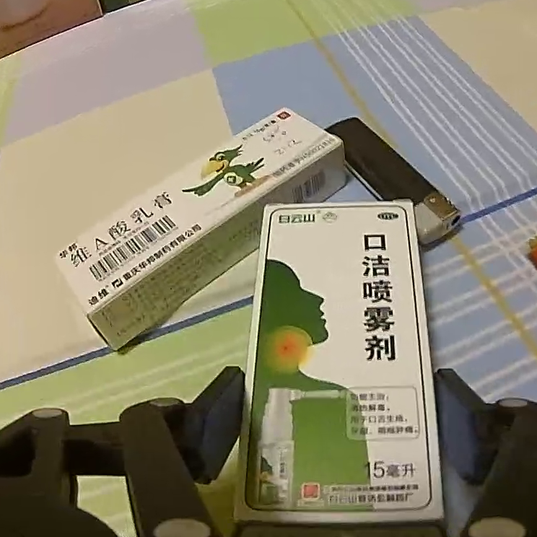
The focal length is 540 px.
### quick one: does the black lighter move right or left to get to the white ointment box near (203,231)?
left

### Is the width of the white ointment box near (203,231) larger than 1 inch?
Yes

